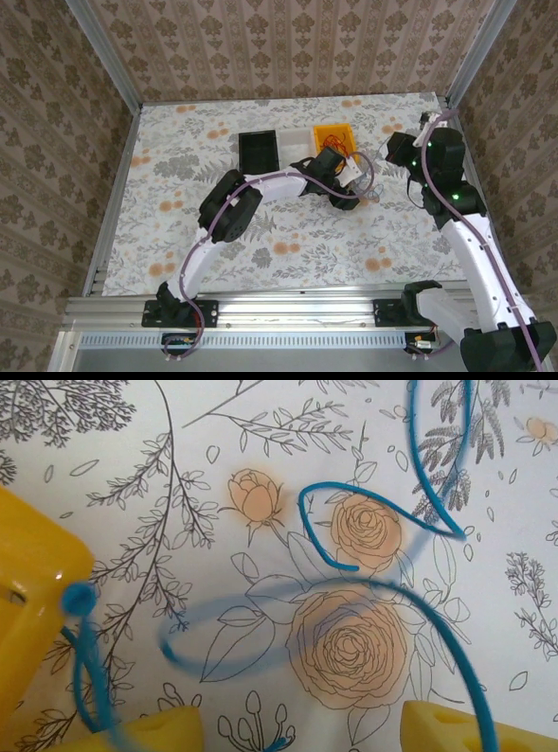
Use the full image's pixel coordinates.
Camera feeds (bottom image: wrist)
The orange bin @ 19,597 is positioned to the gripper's left.
